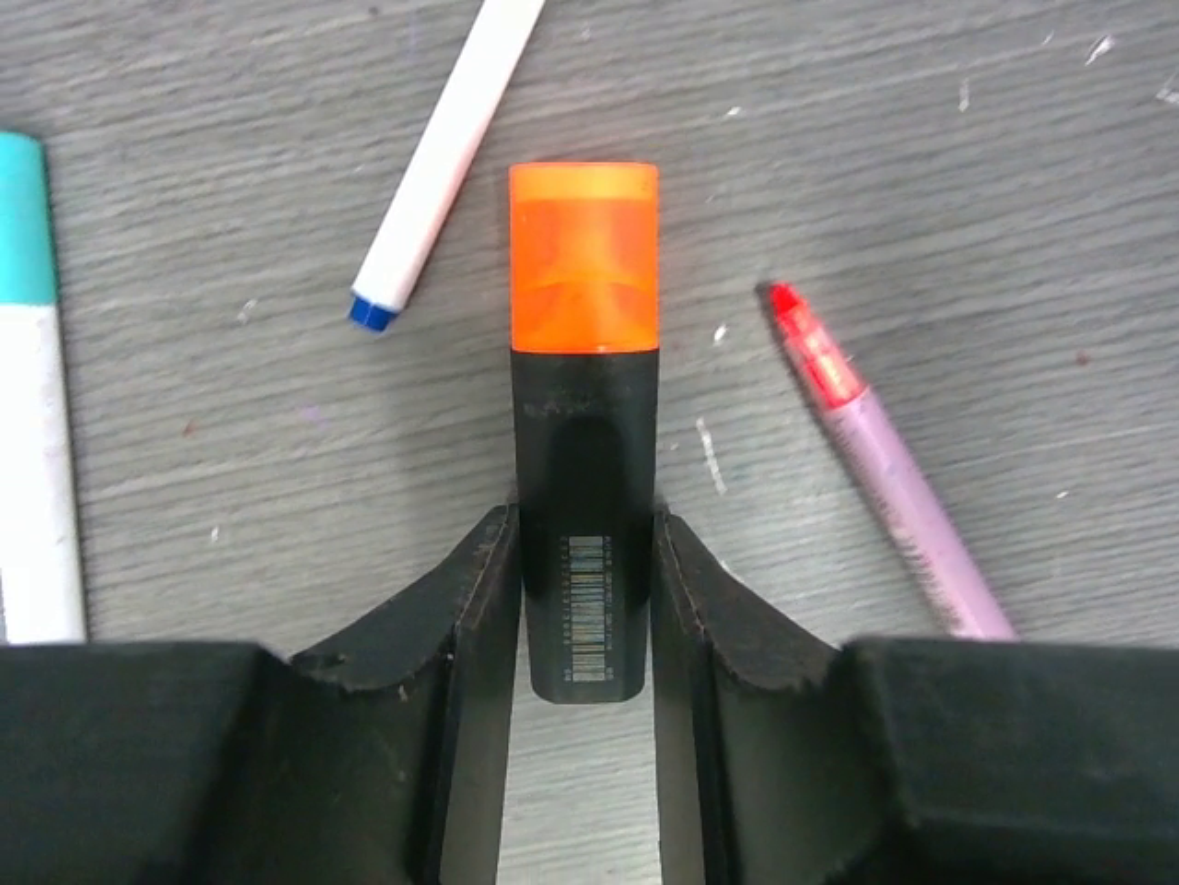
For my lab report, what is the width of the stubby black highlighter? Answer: roughly 2.5 centimeters
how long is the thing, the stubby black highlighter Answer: roughly 9.9 centimeters
